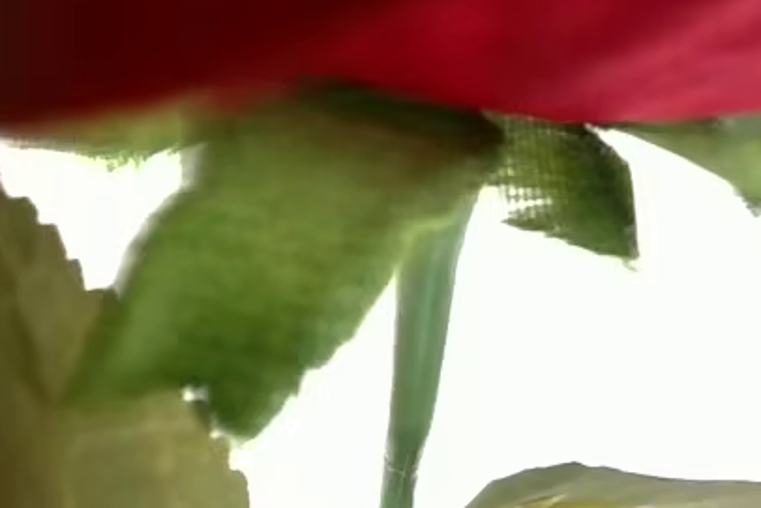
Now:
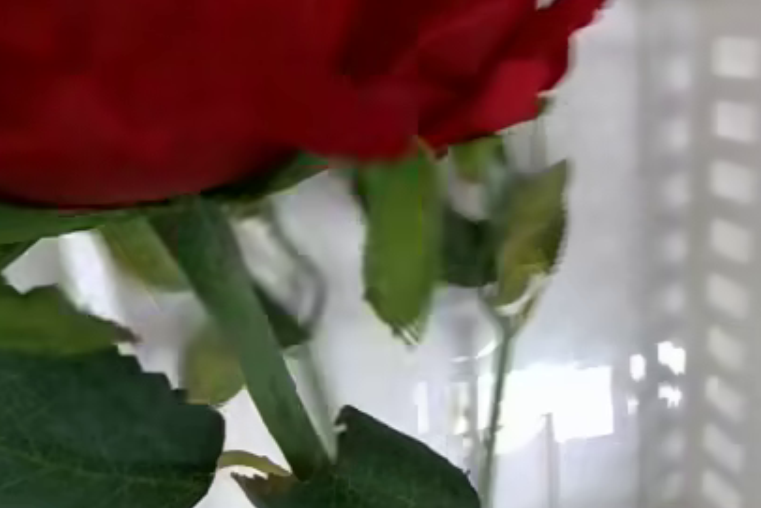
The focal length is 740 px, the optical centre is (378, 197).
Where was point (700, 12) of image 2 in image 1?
out of view
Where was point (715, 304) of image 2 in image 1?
out of view
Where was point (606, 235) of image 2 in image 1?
out of view
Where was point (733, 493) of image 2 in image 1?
out of view
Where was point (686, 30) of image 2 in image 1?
out of view
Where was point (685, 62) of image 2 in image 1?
out of view
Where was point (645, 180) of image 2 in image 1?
out of view
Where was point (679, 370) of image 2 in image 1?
out of view
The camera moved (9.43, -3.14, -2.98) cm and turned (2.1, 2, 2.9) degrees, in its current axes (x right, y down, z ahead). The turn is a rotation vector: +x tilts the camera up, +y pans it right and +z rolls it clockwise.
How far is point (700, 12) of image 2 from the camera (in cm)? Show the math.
Same point in image 1: out of view, so can't triangulate
Depth ≈ 29.6 cm
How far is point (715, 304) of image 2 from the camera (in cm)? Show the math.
Same point in image 1: out of view, so can't triangulate
Depth ≈ 31.7 cm
